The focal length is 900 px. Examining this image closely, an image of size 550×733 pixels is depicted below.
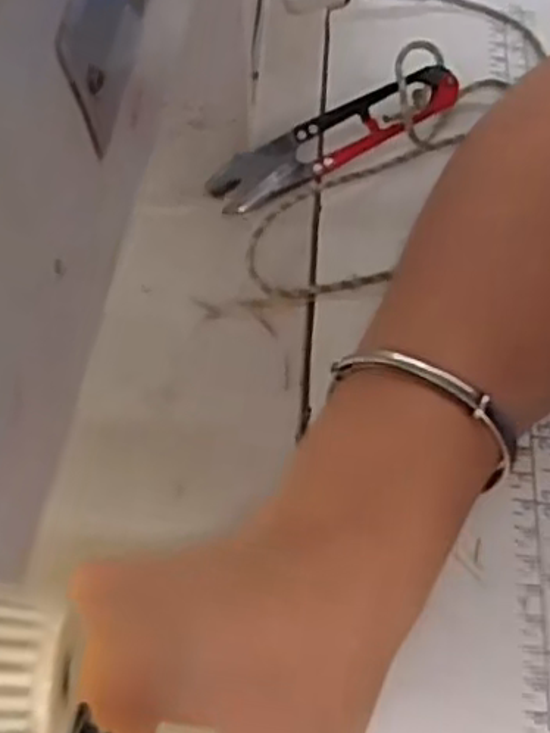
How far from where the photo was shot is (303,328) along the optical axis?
1.130ft

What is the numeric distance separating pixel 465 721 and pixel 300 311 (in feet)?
0.515

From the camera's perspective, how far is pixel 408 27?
42.1 centimetres

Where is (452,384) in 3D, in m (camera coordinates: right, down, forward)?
(0.053, 0.006, 0.268)

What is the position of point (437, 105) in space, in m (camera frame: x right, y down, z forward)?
(0.067, -0.107, 0.372)

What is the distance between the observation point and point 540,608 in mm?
293

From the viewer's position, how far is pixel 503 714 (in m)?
0.276

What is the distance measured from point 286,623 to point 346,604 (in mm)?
18

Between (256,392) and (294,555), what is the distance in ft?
0.337

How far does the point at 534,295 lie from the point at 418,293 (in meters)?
0.037

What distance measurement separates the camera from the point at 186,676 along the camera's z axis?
0.213 meters

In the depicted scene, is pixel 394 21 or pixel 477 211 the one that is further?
pixel 394 21

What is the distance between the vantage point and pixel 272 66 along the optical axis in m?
0.421

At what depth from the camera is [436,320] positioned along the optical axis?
0.915 feet

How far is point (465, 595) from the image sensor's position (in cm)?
29.3

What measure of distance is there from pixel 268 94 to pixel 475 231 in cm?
17.2

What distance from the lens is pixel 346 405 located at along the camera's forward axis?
271mm

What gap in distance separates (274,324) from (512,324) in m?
0.105

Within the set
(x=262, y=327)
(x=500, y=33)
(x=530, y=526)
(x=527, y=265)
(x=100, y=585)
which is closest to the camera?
(x=100, y=585)

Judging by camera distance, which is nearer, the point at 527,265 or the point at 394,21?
the point at 527,265

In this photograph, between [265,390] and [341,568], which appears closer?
[341,568]

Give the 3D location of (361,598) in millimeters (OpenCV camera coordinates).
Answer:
(23, 61, 238)

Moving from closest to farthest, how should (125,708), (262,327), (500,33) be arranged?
(125,708)
(262,327)
(500,33)
